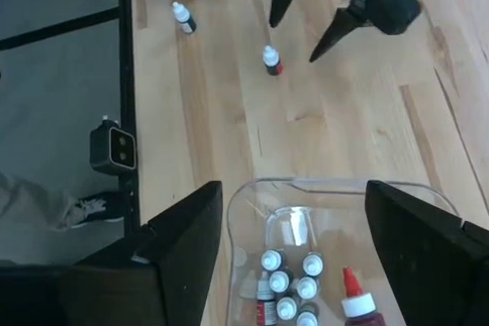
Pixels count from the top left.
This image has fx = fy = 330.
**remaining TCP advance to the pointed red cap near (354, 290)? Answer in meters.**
0.132 meters.

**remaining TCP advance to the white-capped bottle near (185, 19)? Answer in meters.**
0.347 meters.

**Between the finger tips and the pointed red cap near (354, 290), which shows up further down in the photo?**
The pointed red cap near (354, 290).

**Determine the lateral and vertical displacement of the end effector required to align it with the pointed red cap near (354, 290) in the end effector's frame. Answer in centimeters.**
Right 6.4 centimeters / down 17.1 centimeters.

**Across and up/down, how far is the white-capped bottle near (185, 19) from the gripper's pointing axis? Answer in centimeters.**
Left 11.8 centimeters / up 5.5 centimeters.

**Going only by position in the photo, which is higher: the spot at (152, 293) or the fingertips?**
The fingertips.

